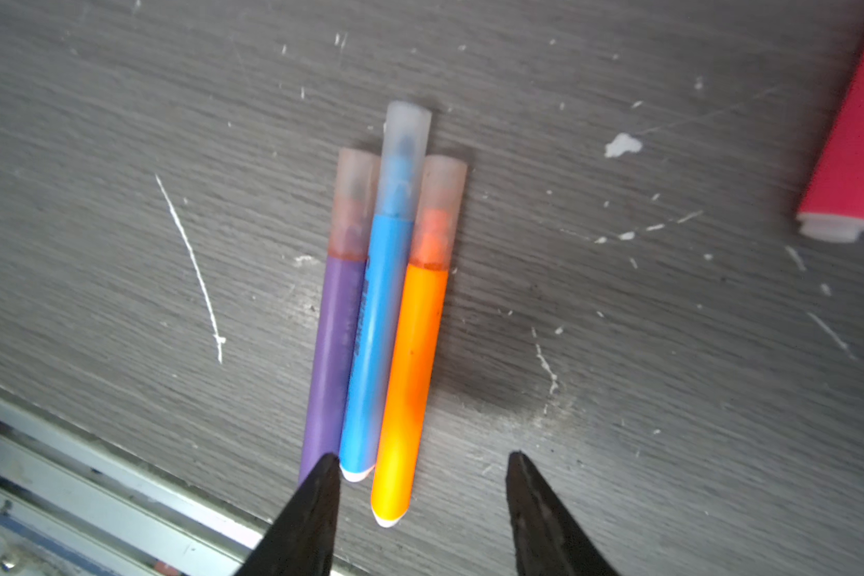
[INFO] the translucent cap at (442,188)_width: 14 mm
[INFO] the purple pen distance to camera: 118 mm
